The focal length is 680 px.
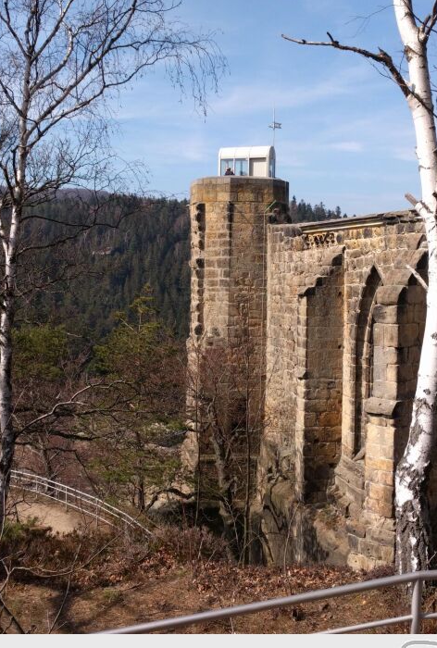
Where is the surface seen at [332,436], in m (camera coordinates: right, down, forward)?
(1.97, 1.94, 11.63)

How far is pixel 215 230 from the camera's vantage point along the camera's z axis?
14366mm

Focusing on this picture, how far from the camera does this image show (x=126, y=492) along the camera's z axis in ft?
53.7

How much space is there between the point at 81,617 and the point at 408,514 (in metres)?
3.15

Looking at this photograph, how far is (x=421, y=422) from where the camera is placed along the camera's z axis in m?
5.70

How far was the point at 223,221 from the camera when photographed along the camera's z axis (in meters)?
14.3

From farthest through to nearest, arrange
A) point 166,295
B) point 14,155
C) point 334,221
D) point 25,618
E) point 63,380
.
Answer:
point 166,295, point 63,380, point 334,221, point 14,155, point 25,618

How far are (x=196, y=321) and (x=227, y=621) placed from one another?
924 centimetres

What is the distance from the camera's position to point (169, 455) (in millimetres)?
16114

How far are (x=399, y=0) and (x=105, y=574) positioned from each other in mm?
6280

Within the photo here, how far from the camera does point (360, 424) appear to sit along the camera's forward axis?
10.9m

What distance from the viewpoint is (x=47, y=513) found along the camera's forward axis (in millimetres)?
13943

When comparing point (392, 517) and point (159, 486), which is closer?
point (392, 517)

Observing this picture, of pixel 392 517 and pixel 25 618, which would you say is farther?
pixel 392 517

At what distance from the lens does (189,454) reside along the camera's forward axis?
15311 millimetres

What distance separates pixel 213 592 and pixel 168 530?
1800mm

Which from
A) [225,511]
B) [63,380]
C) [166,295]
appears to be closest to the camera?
[225,511]

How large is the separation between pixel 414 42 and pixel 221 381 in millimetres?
9394

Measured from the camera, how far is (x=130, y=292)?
226 feet

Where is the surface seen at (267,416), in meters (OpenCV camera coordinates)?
(1.03, 1.96, 14.32)

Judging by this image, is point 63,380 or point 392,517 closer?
point 392,517

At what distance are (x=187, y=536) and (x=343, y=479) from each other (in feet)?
12.2

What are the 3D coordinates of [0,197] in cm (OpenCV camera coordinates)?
(-268, -155, 835)
